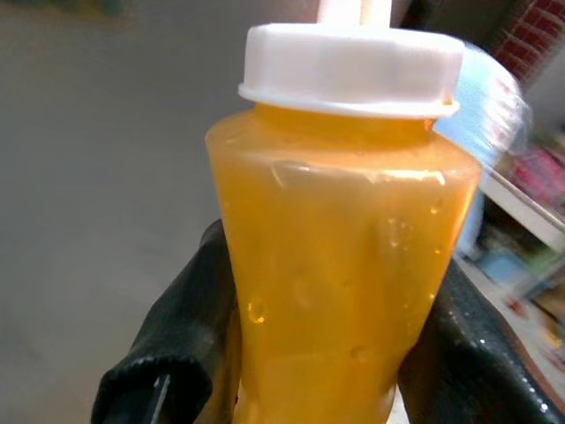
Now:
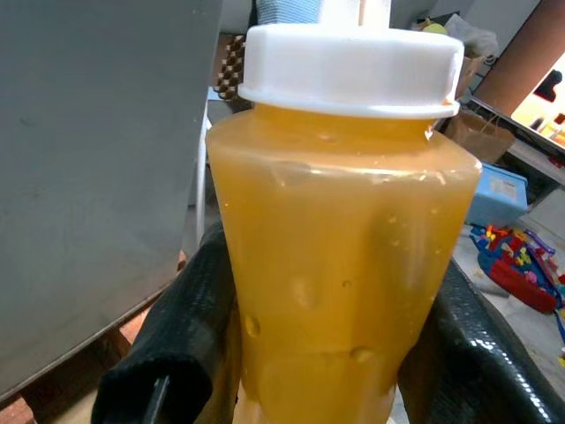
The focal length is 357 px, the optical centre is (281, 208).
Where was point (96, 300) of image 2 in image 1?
[106, 368]
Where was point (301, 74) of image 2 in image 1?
moved
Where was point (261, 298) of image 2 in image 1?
moved
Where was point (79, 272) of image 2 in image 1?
[91, 346]
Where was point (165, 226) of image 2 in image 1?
hidden
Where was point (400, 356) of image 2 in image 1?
on the gripper
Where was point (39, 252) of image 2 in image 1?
[44, 332]
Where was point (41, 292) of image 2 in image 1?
[42, 366]
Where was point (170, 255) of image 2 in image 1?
hidden
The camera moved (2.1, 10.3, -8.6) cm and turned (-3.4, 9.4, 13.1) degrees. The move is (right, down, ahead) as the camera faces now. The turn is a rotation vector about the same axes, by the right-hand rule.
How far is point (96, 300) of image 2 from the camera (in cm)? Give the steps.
In image 1: (106, 368)
Lens distortion: small
Without the rotation = (106, 368) rotated by (3.4, -9.4, -13.1) degrees = (76, 401)
Disparity in y = 401 − 300 = 101 px
Pixels from centre = 401 − 208 = 193 px
Depth = (focal length × move down − pixels from centre × move ahead) ÷ disparity = (357 × 10.3 − 193 × (-8.6)) ÷ 101 = (3677.1 − (-1659.8)) ÷ 101 = 5336.9 ÷ 101 = 52.8 cm
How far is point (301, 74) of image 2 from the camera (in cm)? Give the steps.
In image 1: it moved, so can't triangulate
Estimated depth ≈ 5.8 cm
